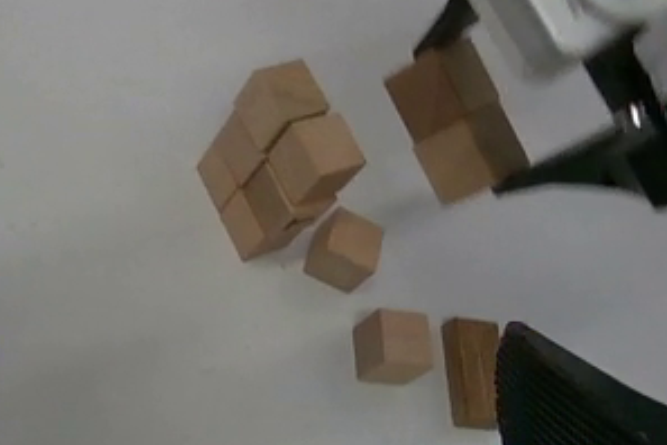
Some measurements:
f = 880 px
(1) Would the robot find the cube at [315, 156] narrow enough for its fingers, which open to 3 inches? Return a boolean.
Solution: True
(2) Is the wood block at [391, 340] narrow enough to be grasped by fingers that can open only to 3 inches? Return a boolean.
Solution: True
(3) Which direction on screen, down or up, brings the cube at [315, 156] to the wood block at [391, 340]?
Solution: Down
